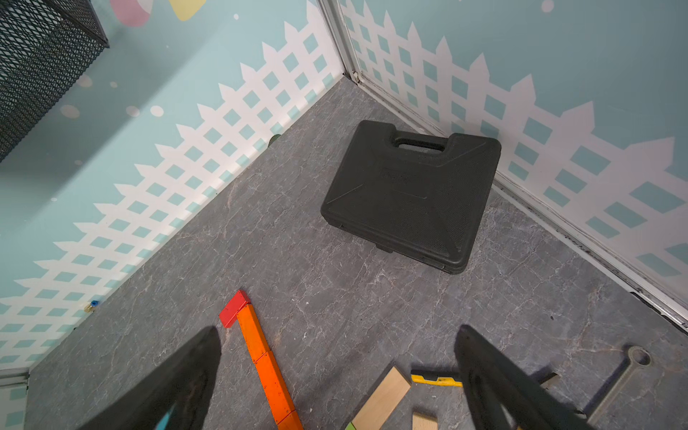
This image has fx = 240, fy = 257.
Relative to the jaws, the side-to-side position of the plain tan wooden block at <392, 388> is 7.2 cm to the right.
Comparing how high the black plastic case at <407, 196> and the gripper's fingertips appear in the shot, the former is higher.
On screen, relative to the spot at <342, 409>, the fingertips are higher.
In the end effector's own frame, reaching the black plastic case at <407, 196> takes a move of 10.2 cm to the right, 6.0 cm down and 27.3 cm forward.
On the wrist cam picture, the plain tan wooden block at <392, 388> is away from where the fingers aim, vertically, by 26.0 cm down.
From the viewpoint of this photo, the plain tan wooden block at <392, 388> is 32.4 cm away.
